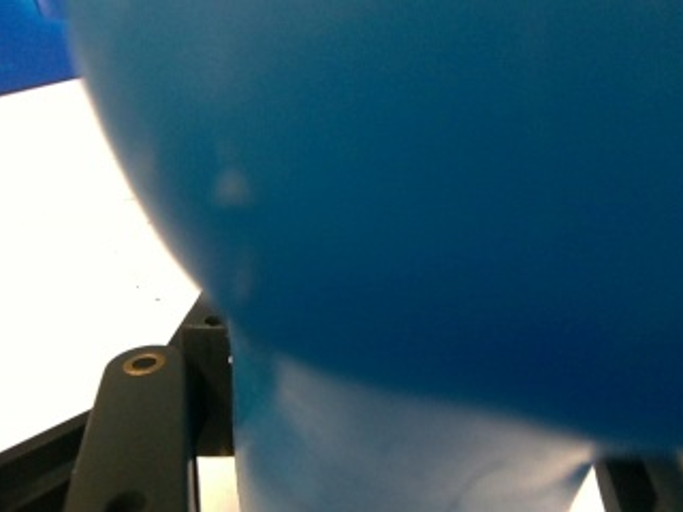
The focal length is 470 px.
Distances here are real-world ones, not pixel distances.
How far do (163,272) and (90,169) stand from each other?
0.11m

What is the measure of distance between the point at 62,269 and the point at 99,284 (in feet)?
0.07

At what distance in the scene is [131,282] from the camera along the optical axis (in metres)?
0.21

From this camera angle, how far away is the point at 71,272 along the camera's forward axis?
0.706 ft

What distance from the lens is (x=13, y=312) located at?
0.20 m

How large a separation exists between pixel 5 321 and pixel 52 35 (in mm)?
275

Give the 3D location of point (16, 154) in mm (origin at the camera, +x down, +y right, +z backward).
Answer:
(-65, -210, -292)

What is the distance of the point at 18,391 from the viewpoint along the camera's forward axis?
0.552ft

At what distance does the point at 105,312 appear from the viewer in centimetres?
19.8

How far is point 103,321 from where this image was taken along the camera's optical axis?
195 millimetres

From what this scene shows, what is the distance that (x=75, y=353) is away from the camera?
0.18 metres

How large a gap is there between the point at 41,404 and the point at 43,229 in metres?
0.11

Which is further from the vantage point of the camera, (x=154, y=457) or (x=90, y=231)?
(x=90, y=231)

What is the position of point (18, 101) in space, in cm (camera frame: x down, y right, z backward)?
(-12.0, -25.0, -35.0)

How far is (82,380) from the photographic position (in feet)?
0.57

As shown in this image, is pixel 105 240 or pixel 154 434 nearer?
pixel 154 434

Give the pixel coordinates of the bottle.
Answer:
(474, 214)
